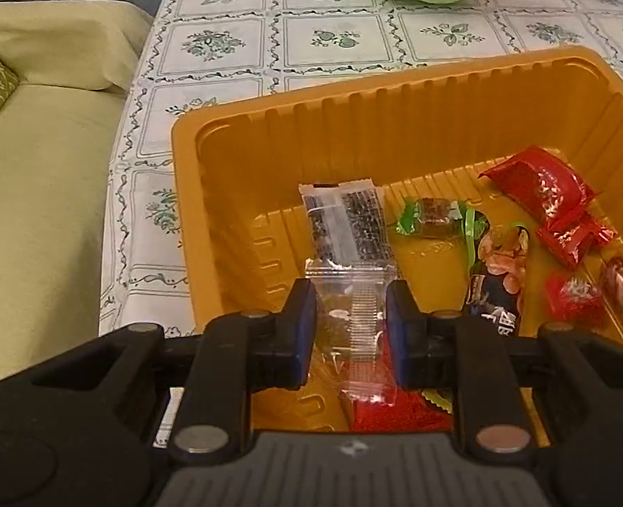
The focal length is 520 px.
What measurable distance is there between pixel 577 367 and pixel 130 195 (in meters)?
0.28

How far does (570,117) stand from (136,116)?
303 millimetres

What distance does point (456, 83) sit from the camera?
27.5 cm

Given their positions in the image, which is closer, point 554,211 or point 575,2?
point 554,211

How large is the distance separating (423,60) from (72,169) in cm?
63.2

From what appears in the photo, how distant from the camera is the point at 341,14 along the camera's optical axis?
1.364ft

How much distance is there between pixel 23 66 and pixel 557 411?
1.09 meters

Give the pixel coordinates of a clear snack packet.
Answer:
(349, 315)

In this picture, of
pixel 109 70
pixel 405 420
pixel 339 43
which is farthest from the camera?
pixel 109 70

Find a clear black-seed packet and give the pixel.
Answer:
(347,223)

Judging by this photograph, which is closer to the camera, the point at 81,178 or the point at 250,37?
the point at 250,37

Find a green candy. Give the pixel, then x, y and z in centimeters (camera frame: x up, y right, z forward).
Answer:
(432,215), at (2.0, 6.7, 27.9)

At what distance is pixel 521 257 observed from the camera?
0.26 meters

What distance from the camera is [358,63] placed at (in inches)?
14.74

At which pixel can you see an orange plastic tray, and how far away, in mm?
(422,95), 276 mm

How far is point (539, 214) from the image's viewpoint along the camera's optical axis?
27.6 centimetres

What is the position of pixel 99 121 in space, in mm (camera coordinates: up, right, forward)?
(220, -380, 840)

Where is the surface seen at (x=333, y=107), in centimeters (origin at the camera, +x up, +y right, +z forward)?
(7.8, 1.1, 26.9)

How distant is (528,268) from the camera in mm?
274

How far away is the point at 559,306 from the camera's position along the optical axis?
25.1 centimetres

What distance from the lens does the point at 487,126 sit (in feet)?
0.99
